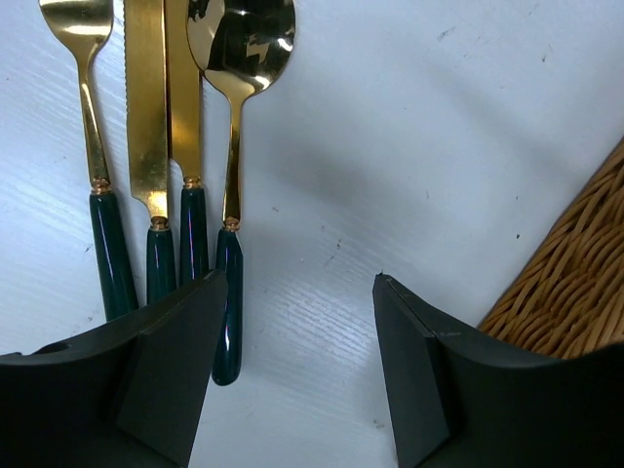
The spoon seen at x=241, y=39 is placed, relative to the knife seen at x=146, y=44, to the right in this shot.
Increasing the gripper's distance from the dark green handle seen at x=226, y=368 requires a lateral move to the right.
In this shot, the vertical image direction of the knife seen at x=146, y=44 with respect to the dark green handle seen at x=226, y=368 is up.
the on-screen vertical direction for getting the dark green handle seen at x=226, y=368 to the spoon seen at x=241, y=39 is up
